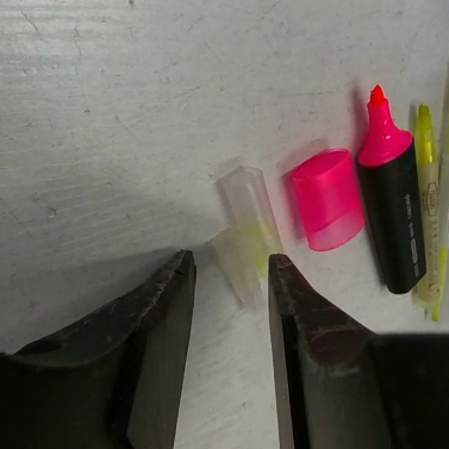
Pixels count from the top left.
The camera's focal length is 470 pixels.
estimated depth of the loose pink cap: 0.17 m
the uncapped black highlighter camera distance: 0.19 m
